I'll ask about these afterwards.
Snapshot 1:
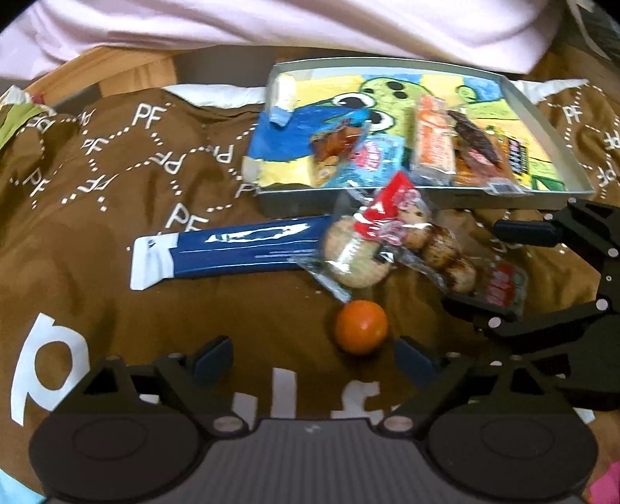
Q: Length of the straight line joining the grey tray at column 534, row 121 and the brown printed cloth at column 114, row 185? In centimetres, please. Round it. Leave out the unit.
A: 50
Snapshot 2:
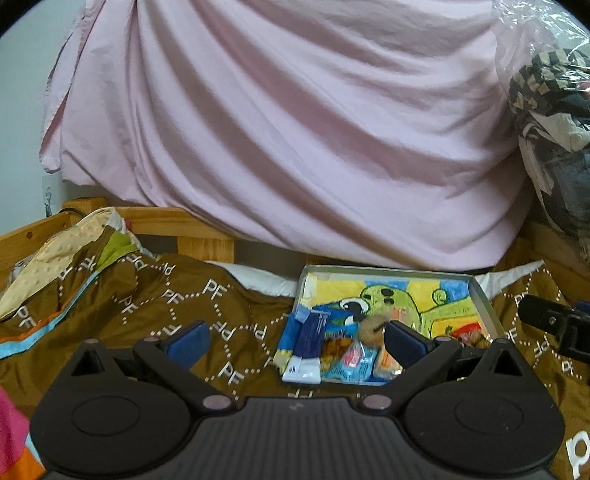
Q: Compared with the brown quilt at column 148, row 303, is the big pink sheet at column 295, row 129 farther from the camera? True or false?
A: true
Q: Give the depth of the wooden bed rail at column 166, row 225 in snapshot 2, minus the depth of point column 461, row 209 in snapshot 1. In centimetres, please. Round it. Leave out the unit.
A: 27
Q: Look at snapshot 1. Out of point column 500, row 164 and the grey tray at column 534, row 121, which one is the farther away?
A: grey tray at column 534, row 121
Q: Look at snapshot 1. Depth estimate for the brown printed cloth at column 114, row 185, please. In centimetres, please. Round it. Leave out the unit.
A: 21
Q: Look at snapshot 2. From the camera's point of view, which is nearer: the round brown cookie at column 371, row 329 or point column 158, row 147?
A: round brown cookie at column 371, row 329
